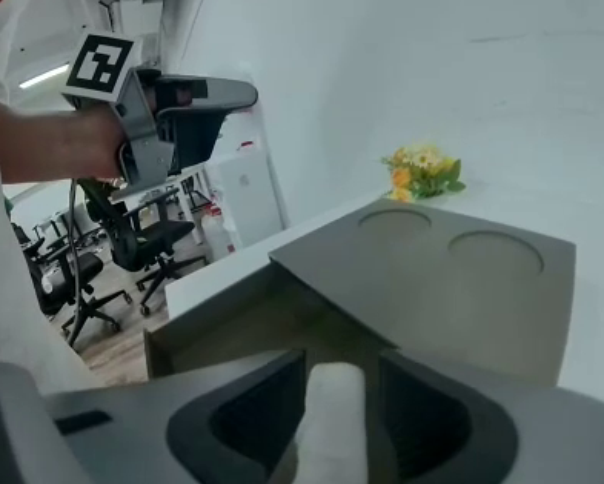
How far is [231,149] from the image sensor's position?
1196 millimetres

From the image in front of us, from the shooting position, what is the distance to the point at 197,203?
3390 mm

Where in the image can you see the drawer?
[234, 323]

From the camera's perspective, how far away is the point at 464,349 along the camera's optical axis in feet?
0.33

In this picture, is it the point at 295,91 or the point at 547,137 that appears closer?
the point at 547,137

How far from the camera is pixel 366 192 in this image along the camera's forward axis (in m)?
0.72

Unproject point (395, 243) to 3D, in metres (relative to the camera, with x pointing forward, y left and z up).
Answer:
(0.200, -0.085, -0.002)

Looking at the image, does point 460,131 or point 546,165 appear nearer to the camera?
point 546,165

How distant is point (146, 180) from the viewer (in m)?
0.20

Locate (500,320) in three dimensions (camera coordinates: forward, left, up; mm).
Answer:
(103, -115, -48)

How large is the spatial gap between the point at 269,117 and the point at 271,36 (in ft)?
1.18

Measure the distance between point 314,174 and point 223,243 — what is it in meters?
0.93

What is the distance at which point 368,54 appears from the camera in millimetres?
488

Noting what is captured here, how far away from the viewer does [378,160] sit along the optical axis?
2.040ft

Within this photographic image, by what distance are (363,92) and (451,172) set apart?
0.37 metres

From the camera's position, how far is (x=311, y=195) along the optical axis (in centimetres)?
101.3

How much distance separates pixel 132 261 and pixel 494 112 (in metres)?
1.88

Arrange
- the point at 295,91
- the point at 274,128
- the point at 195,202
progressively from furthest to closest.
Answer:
the point at 195,202 → the point at 274,128 → the point at 295,91
